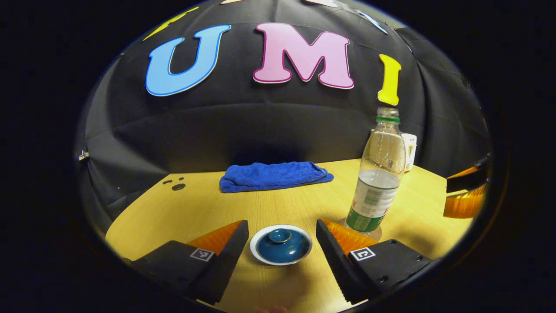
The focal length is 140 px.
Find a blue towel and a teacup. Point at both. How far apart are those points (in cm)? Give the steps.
Blue towel: pixel (274, 176), depth: about 42.5 cm
Teacup: pixel (281, 245), depth: about 12.6 cm
Offset across the image: about 5.0 cm
Depth offset = 42.5 - 12.6 = 29.9 cm
Total distance = sqrt(offset across the image^2 + depth offset^2) = sqrt(5.0^2 + 29.9^2) = 30.3 cm
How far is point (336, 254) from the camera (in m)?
0.072
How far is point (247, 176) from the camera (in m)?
0.421
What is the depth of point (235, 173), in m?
0.435
